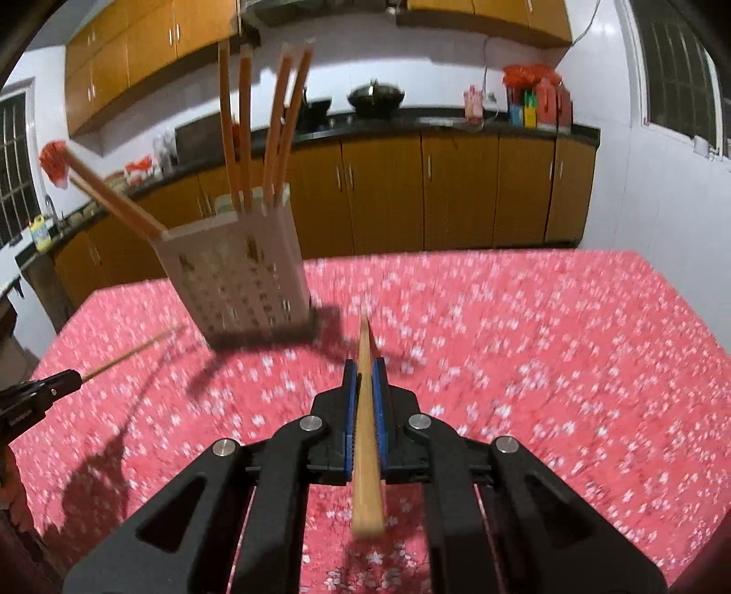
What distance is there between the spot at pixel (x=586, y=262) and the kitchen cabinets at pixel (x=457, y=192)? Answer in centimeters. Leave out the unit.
109.0
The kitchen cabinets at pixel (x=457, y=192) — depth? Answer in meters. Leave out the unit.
1.335
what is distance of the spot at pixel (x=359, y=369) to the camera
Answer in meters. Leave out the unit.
0.124
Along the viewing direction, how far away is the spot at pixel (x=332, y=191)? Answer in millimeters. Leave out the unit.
1314
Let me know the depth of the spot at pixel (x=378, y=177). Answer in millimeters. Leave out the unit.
1285
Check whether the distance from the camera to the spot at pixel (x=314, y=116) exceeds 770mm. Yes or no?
Yes.
